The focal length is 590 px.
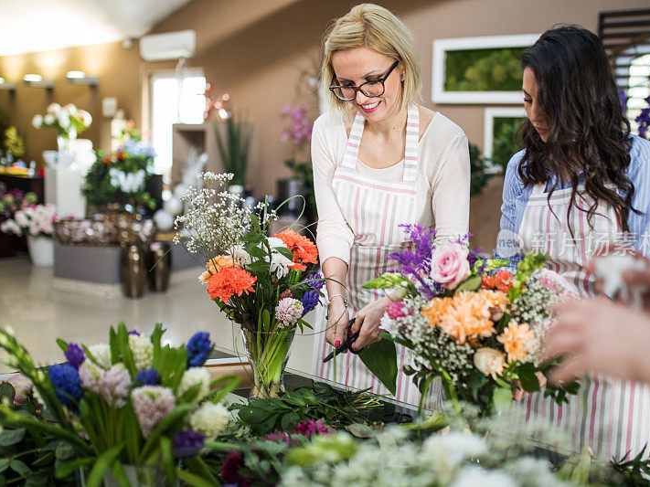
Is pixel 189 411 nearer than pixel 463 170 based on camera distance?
Yes

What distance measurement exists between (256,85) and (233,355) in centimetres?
564

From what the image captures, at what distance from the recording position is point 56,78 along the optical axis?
9.61 metres

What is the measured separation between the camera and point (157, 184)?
6441 millimetres

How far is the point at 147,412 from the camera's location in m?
0.76

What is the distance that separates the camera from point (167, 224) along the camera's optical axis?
602 centimetres

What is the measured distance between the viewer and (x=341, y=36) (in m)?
1.57

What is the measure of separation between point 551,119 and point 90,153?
7.09m

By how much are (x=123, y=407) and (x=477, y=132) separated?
16.2 ft

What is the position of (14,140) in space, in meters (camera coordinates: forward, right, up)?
(9.69, -5.04, 1.67)

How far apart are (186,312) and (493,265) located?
13.3ft

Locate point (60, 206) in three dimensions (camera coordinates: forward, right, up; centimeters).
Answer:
(672, -297, 42)

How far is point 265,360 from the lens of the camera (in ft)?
4.38

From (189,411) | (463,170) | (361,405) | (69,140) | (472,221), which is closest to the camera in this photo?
(189,411)

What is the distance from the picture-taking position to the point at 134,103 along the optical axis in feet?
27.1

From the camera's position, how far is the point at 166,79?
8087 mm

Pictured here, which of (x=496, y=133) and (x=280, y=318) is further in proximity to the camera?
(x=496, y=133)

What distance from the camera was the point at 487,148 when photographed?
207 inches

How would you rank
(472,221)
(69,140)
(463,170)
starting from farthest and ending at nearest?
(69,140)
(472,221)
(463,170)

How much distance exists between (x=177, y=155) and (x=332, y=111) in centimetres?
553

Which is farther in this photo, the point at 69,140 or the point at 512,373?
the point at 69,140

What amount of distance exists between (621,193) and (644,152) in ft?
0.36

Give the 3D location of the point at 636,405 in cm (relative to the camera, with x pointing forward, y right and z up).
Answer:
(138, 73, -38)
